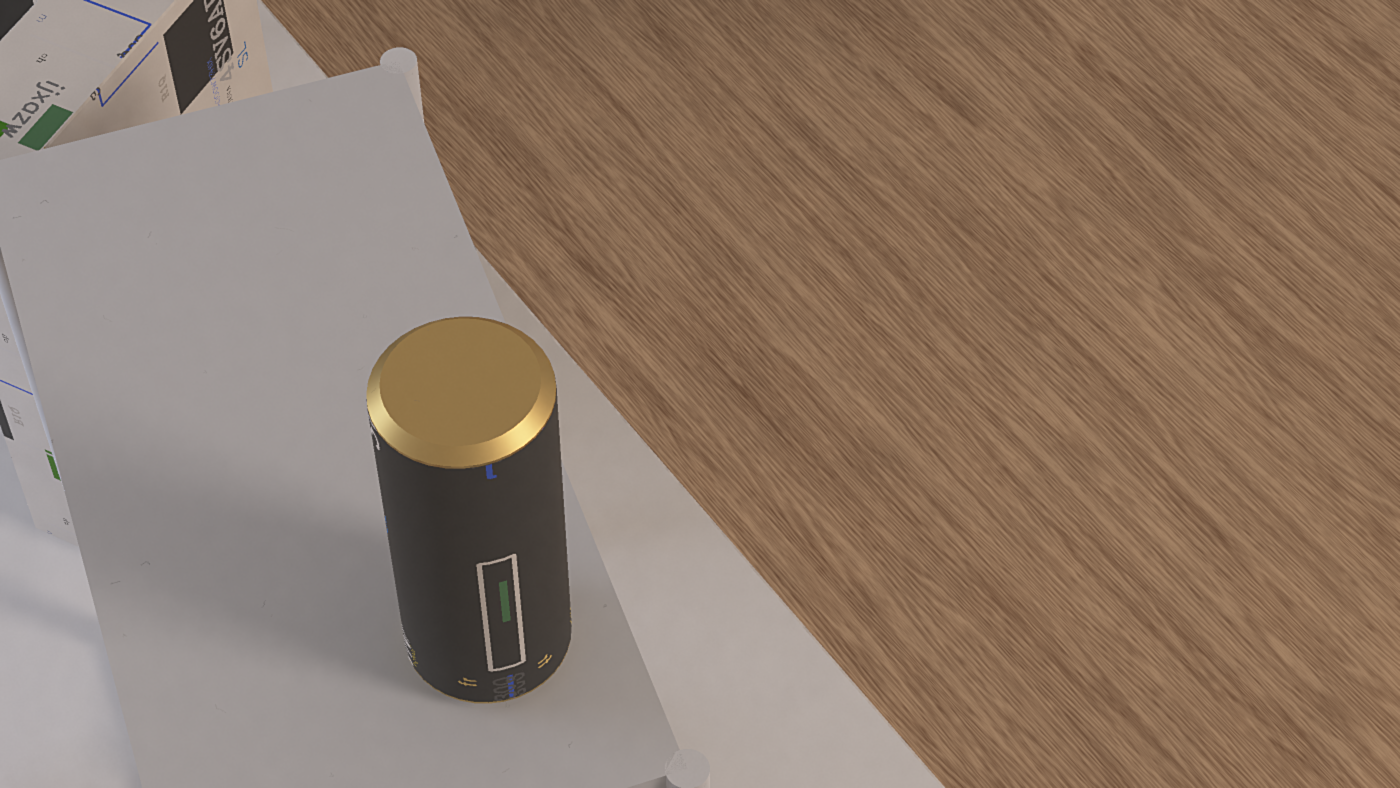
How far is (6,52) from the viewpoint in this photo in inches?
42.27

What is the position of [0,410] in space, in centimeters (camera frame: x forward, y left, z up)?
(118.0, 31.7, -0.7)

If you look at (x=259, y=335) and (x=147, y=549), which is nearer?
(x=147, y=549)

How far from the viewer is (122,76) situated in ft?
3.527

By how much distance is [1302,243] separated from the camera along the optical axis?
2.192 meters

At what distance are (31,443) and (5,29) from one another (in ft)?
0.806

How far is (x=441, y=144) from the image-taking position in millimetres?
2256

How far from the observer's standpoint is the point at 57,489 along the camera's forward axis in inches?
47.78

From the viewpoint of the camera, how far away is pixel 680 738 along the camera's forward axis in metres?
1.189

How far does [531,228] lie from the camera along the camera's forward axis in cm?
219.8

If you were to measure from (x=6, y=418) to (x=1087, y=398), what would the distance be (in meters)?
1.103

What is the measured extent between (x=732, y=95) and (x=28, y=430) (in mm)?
1194

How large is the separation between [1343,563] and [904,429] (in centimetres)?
35.4

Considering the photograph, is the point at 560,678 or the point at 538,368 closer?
the point at 538,368

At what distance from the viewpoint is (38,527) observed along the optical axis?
125.5 centimetres

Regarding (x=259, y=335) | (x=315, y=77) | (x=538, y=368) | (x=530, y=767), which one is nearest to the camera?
(x=538, y=368)

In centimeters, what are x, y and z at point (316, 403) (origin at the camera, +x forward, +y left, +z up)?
(88.8, 13.1, -0.3)

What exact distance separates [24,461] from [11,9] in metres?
0.247

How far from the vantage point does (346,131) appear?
96.5 centimetres

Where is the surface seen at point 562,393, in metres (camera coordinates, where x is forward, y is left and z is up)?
(1.309, 0.069, 0.000)

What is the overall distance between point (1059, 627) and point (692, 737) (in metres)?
0.817

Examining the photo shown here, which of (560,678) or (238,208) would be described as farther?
(238,208)

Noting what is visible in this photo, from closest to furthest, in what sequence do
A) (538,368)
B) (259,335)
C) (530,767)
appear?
(538,368) → (530,767) → (259,335)
